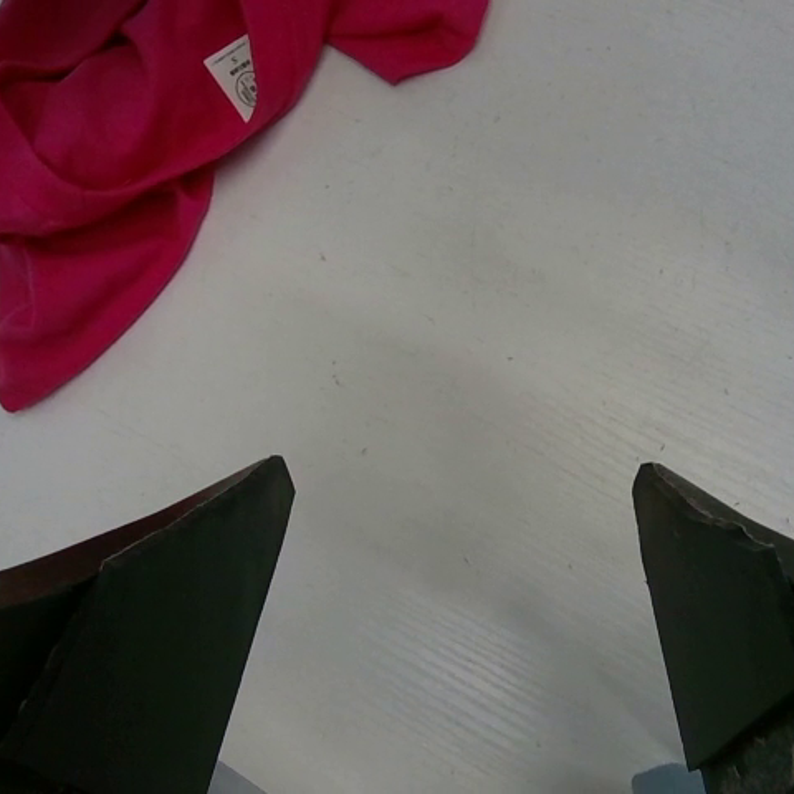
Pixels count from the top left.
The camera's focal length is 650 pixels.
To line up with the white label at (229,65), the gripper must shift left.
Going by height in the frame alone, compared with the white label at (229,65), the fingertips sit lower.
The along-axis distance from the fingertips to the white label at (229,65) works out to 0.22 meters.
